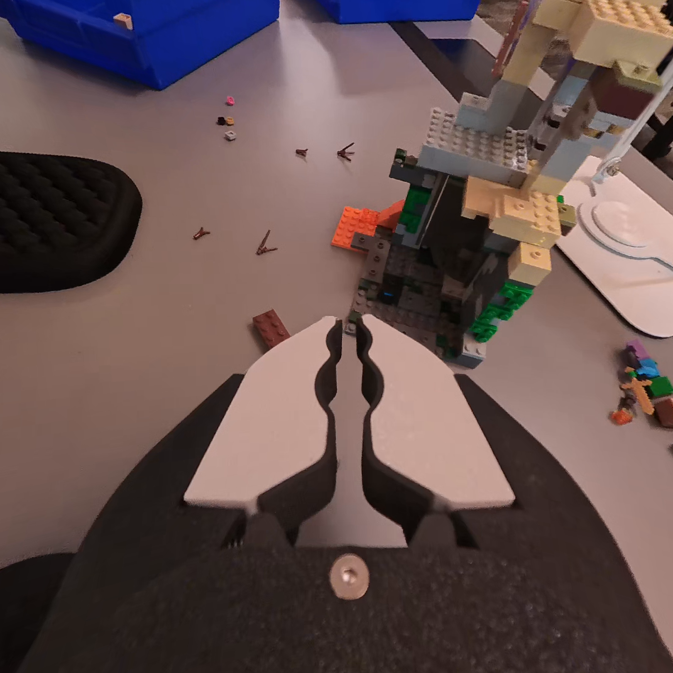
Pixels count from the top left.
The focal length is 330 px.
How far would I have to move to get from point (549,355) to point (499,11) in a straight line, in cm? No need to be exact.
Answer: The direct distance between point (549,355) and point (499,11) works out to 397 cm.
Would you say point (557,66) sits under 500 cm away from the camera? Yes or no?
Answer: Yes
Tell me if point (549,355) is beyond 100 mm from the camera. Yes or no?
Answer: Yes
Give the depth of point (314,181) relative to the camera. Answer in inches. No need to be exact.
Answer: From the viewpoint of this photo, point (314,181) is 13 in away.
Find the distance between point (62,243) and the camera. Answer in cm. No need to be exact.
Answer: Point (62,243) sits 23 cm from the camera.
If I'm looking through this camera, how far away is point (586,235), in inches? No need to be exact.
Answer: Point (586,235) is at a depth of 12 in.
